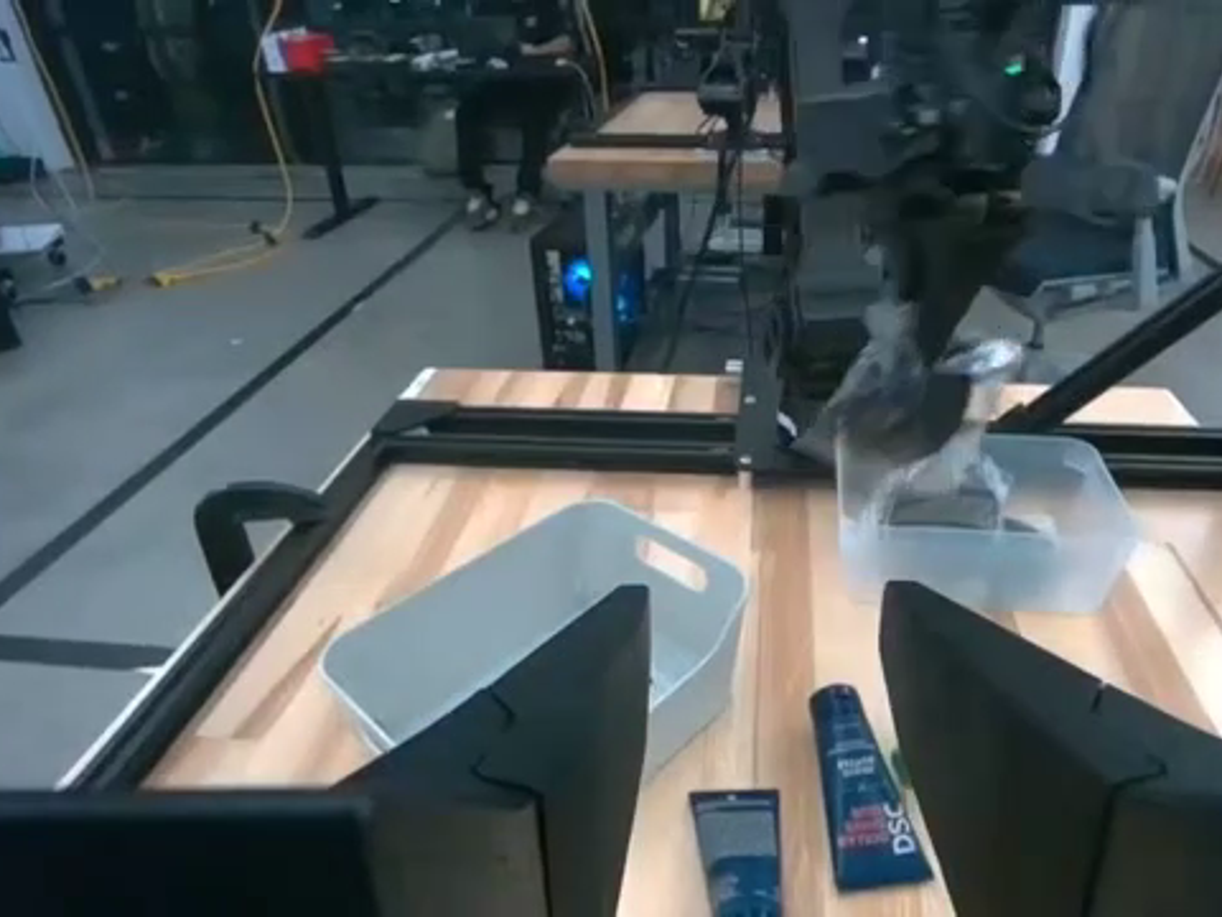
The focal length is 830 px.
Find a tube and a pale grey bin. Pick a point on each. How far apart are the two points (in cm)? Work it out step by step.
Tube: at (737, 816), depth ~ 40.5 cm
Pale grey bin: at (431, 650), depth ~ 46.3 cm
Gap in the image plane ~ 18.2 cm
Depth gap = 46.3 - 40.5 = 5.8 cm
Total distance = sqrt(gap in the image plane**2 + depth gap**2) = sqrt(18.2**2 + 5.8**2) = 19.1 cm
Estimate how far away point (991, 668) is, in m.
0.079
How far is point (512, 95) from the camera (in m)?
3.975
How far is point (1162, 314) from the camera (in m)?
0.599
